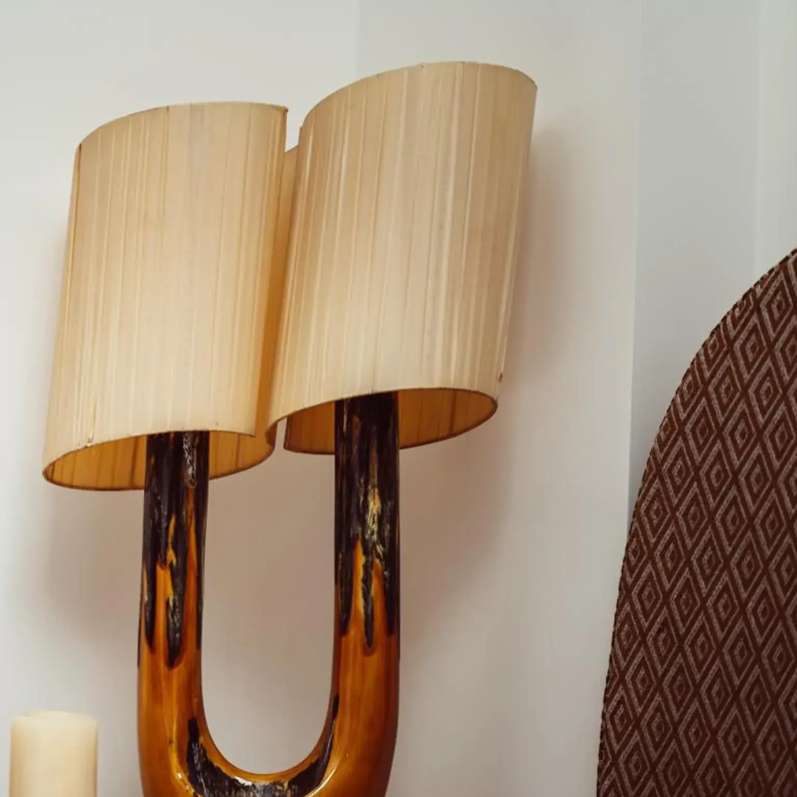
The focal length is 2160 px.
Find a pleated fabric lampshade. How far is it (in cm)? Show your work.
Pixel: (405, 250)
Opposite edges: (330, 450), (449, 63)
Size in pixels = √((449 - 330)² + (450 - 63)²) = 405 px
True size ≈ 34.9 cm
Distance = focal length · true size / size in pixels = 2160 · 34.9 / 405 = 186.1 cm
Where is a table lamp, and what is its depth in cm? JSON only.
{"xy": [325, 369], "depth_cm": 186.1}
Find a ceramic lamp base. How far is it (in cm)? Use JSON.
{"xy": [358, 691], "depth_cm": 189.8}
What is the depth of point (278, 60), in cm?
234.8
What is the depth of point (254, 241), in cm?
191.4
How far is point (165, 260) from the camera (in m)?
1.903
